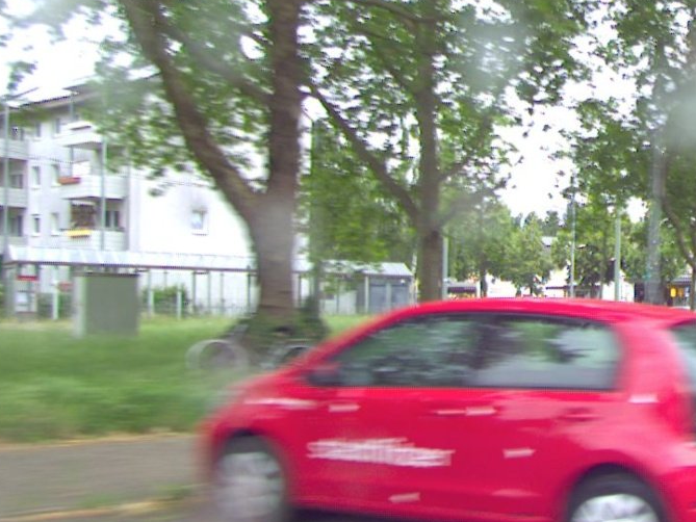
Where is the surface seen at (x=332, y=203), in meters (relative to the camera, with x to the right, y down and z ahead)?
(-0.28, -1.23, 23.88)

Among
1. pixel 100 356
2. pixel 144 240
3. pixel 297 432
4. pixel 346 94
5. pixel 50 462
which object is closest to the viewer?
pixel 297 432

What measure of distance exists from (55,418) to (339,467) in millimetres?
4454

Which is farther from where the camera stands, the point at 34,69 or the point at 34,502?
the point at 34,69

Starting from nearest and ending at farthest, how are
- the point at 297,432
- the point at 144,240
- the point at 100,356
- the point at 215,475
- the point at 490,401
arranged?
the point at 490,401 < the point at 297,432 < the point at 215,475 < the point at 100,356 < the point at 144,240

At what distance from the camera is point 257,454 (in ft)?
21.7

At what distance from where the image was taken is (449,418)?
230 inches

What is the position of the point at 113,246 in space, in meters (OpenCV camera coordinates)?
(-11.60, -0.61, 56.85)

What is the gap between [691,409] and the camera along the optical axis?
518cm

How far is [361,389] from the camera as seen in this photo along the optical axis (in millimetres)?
6197

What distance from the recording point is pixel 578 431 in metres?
5.38

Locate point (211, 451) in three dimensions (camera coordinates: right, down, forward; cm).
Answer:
(-83, 117, 678)

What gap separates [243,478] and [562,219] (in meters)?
20.3

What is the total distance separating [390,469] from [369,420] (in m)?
0.30

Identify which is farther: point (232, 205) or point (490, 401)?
point (232, 205)

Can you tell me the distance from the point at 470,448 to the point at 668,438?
1.14m

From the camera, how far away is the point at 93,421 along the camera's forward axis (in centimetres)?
1003

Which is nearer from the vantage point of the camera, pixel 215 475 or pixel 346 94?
pixel 215 475

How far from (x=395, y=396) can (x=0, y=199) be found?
2418 inches

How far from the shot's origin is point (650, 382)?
17.3 ft

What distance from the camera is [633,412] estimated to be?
5.26m

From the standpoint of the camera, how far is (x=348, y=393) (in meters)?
6.24

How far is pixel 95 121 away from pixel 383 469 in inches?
854
